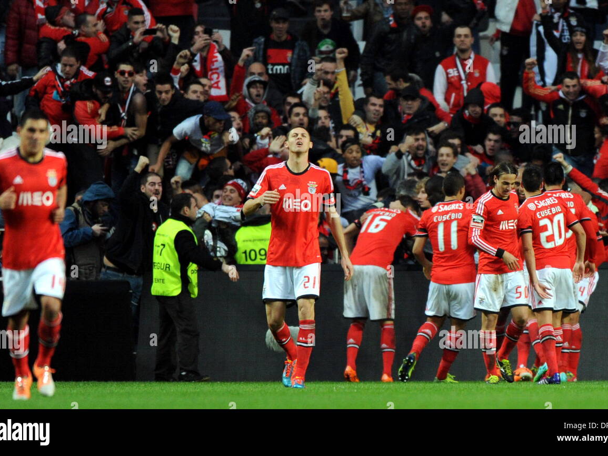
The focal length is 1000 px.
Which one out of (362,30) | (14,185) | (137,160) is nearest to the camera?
(14,185)

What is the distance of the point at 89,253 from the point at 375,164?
14.6ft

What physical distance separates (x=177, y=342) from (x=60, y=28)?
608 centimetres

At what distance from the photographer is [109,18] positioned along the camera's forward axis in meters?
16.3

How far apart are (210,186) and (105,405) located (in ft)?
21.3

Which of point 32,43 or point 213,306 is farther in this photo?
point 32,43

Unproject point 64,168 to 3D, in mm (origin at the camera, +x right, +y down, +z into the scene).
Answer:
(-2087, -521, 8728)

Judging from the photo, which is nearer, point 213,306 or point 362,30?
point 213,306

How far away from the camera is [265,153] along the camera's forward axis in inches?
584

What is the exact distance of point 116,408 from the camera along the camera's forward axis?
25.5 ft

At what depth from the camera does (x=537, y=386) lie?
10.2m

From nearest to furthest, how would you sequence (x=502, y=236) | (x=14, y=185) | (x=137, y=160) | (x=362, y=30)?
(x=14, y=185) < (x=502, y=236) < (x=137, y=160) < (x=362, y=30)

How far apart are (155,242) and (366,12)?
717 centimetres

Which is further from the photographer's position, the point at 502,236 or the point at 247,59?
the point at 247,59

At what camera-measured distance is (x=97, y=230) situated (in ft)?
42.6

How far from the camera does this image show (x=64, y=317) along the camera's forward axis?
12.4 metres

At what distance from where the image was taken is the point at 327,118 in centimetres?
1551

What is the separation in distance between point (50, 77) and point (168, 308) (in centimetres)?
450

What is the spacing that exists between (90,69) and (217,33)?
2.13 meters

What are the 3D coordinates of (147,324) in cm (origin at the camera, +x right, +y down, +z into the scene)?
(-205, 126, 1310)

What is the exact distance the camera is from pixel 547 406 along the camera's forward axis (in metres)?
7.61

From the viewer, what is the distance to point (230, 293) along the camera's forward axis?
13.2 metres

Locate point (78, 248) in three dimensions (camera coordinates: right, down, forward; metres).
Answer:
(-3.00, 0.27, 13.28)
